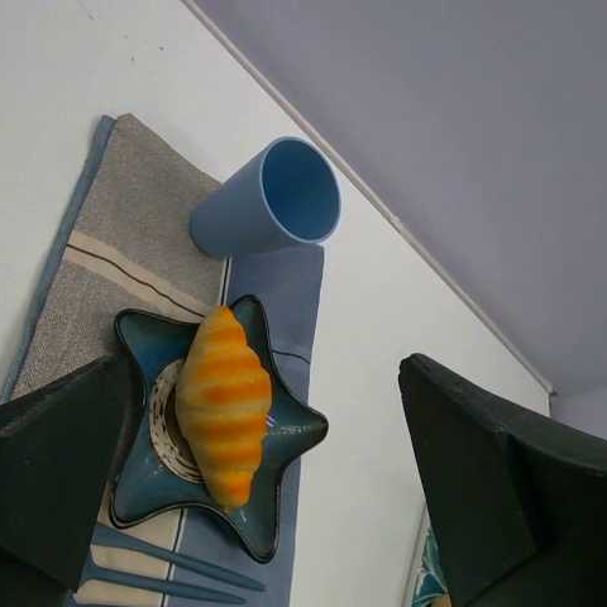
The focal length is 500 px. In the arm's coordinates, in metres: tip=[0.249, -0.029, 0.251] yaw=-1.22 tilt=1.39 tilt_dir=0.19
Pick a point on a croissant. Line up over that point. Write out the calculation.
Croissant: pixel (224, 385)
Where the gripper would land: (22, 458)
Error right in the image ≈ 0.109 m
Error up in the image ≈ 0.055 m
Image right, in the arm's axes = (cos(yaw), sin(yaw)) = (cos(-1.22), sin(-1.22)) = (0.344, -0.939)
Image up, in the arm's axes = (-sin(yaw), cos(yaw)) = (0.939, 0.344)
Move = error right * image right + error up * image up = 0.109 * (0.344, -0.939) + 0.055 * (0.939, 0.344) = (0.089, -0.083) m
Target = tip + move = (0.249, -0.029) + (0.089, -0.083) = (0.338, -0.112) m
Length of the move = sqrt(0.089^2 + (-0.083)^2) = 0.122 m
Lined up before moving (within 0.02 m)? 0.122 >= 0.02, so no
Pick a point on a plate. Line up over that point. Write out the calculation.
Plate: pixel (159, 479)
Where the gripper would land: (22, 458)
Error right in the image ≈ 0.093 m
Error up in the image ≈ -0.007 m
Image right, in the arm's axes = (cos(yaw), sin(yaw)) = (cos(-1.22), sin(-1.22)) = (0.344, -0.939)
Image up, in the arm's axes = (-sin(yaw), cos(yaw)) = (0.939, 0.344)
Move = error right * image right + error up * image up = 0.093 * (0.344, -0.939) + (-0.007) * (0.939, 0.344) = (0.025, -0.090) m
Target = tip + move = (0.249, -0.029) + (0.025, -0.090) = (0.274, -0.119) m
Length of the move = sqrt(0.025^2 + (-0.090)^2) = 0.093 m
Lined up before moving (within 0.02 m)? 0.093 >= 0.02, so no
